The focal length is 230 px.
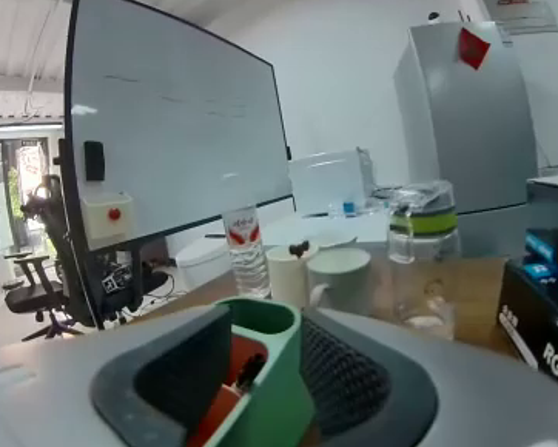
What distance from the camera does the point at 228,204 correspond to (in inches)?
15.40

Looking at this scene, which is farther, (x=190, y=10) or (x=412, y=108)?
(x=190, y=10)

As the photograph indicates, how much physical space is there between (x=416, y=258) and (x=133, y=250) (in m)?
1.38

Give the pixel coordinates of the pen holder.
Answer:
(256, 423)

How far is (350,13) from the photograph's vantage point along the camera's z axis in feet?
4.41

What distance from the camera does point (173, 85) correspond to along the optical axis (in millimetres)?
760

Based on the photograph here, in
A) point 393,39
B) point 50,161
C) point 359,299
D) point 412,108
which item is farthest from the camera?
point 50,161

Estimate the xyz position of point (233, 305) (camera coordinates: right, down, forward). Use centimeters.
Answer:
(-4.3, 8.1, 21.9)

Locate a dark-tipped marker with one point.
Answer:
[247,372]

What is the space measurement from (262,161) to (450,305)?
116.0cm

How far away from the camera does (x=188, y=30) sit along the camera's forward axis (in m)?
0.80

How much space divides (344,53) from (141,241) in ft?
5.99

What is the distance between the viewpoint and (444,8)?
3.366 feet

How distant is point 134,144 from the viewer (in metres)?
0.64

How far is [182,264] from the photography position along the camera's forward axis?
1.82 metres

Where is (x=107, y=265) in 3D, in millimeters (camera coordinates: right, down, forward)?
(-984, 269, 1146)

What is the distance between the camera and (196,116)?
86.3 cm

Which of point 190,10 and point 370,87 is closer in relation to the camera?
point 370,87

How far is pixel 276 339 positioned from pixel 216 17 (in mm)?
3062
